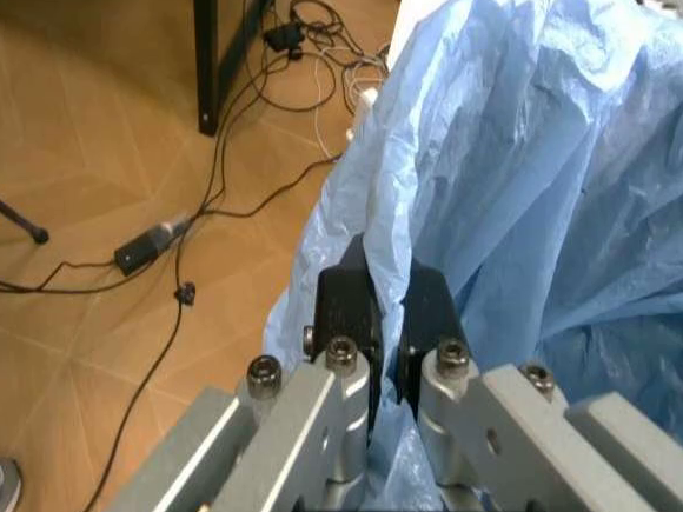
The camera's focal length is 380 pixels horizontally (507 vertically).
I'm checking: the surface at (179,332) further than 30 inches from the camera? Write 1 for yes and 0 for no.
1
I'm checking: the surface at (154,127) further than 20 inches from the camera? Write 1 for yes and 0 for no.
1
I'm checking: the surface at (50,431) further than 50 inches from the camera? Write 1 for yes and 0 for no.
0
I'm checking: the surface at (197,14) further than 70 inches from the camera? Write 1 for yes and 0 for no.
0
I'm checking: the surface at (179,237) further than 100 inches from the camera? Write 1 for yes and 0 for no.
0
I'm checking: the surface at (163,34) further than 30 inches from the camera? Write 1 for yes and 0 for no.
1
